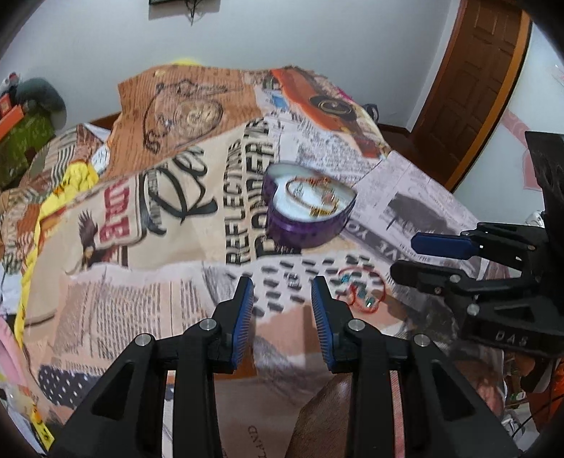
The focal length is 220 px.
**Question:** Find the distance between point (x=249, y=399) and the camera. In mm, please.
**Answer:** 109 millimeters

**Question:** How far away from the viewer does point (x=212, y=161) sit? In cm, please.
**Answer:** 30.4 centimeters

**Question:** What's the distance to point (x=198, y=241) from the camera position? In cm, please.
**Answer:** 20.6 centimeters

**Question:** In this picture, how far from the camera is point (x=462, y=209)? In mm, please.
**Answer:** 289 millimeters

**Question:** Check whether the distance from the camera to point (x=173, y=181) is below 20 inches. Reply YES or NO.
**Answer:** YES

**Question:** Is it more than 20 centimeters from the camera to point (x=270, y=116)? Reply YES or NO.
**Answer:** YES

